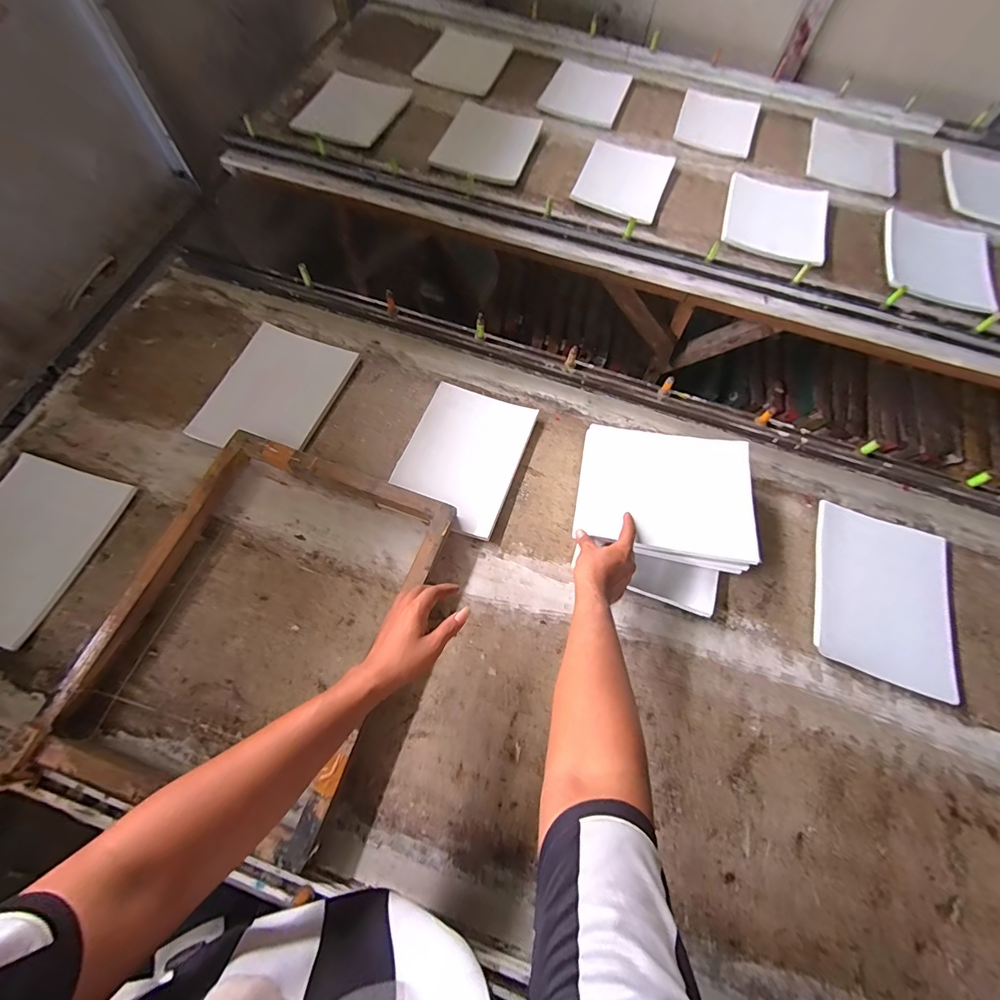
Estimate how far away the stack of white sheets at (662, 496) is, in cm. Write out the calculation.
Opposite edges: (577, 488), (754, 509)
Physical size ≈ 30.0 cm
Size in pixels = √((754 − 577)² + (509 − 488)²) = 178 px
Focal length ≈ 440 px
Depth = focal length × physical size / size in pixels = 440 × 30.0 / 178 = 74.2 cm
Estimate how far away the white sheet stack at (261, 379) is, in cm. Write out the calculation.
Opposite edges: (184, 432), (358, 356)
Physical size ≈ 35.4 cm
Size in pixels = √((358 − 184)² + (432 − 356)²) = 190 px
Depth = focal length × physical size / size in pixels = 440 × 35.4 / 190 = 82.0 cm
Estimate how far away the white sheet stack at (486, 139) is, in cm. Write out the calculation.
Opposite edges: (444, 133), (530, 155)
Physical size ≈ 22.8 cm
Size in pixels = √((530 − 444)² + (155 − 133)²) = 89 px
Depth = focal length × physical size / size in pixels = 440 × 22.8 / 89 = 112.7 cm
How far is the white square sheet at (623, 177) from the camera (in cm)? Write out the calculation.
Opposite edges: (582, 166), (662, 195)
Physical size ≈ 20.9 cm
Size in pixels = √((662 − 582)² + (195 − 166)²) = 85 px
Depth = focal length × physical size / size in pixels = 440 × 20.9 / 85 = 108.2 cm
